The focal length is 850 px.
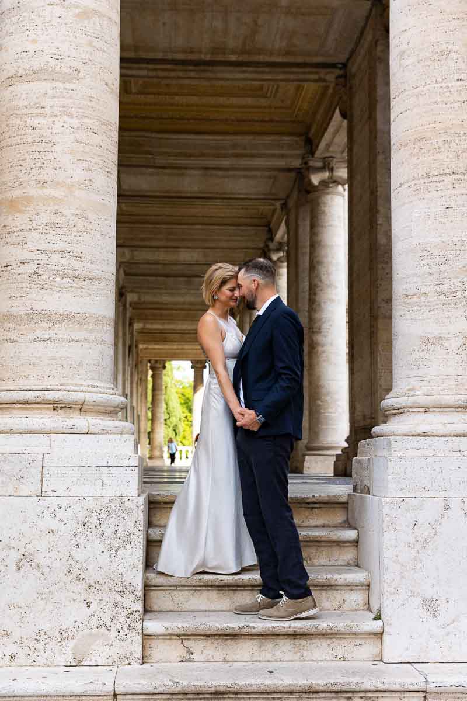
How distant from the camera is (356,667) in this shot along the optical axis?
605 centimetres

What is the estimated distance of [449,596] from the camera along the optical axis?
6211 millimetres

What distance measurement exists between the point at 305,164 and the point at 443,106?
13108mm

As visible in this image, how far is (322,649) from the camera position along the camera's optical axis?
20.4 feet

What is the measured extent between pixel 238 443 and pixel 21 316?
6.41 feet

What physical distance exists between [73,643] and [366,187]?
997 cm

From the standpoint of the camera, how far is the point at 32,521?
240 inches

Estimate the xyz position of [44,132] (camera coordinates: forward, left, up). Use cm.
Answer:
(668, 149, 172)

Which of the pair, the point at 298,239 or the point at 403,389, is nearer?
the point at 403,389

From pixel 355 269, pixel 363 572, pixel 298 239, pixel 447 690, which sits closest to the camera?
pixel 447 690

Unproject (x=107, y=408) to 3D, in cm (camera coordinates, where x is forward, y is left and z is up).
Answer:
(666, 99, -46)

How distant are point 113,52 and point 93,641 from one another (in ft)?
15.4

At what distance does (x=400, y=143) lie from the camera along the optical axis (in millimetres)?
7074

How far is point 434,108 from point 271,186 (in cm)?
1621

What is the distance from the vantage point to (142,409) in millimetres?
49250

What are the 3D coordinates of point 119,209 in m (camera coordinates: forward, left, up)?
(24.64, 3.31, 4.10)

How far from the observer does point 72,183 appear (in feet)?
21.9

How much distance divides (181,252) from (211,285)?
2313cm

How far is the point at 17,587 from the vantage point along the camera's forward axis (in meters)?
6.05

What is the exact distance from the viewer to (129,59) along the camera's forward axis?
15.9 m

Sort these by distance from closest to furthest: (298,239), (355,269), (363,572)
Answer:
(363,572)
(355,269)
(298,239)

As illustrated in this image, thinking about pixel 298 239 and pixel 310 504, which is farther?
pixel 298 239

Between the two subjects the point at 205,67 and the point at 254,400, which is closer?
the point at 254,400
